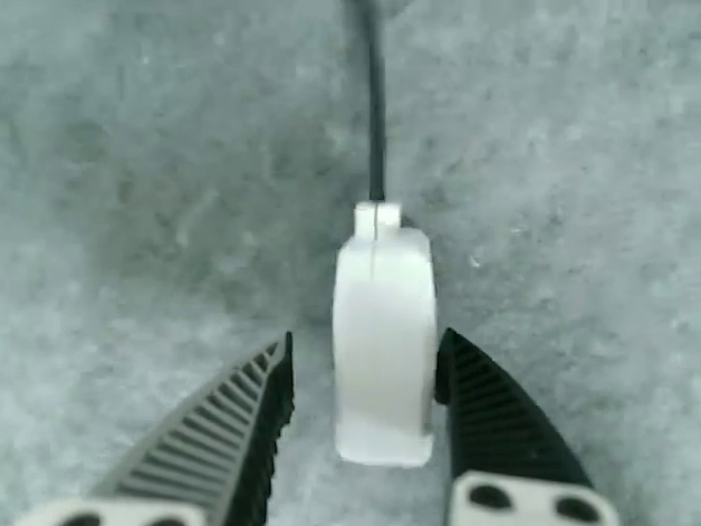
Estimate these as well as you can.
Depth comparison between pixel x=58, y=170 and pixel x=308, y=478: which is farther?
Answer: pixel x=308, y=478
what is distance of pixel x=109, y=153 to the camera
Answer in m.
Answer: 0.124 m
Depth to pixel x=656, y=126, please. Answer in m.
Answer: 0.118 m
Let me know the depth of pixel x=383, y=238. Answer in m.
Answer: 0.117 m
Report the point-to-point distance between pixel x=374, y=295 and pixel x=308, y=478. Answer in m.
Answer: 0.075 m
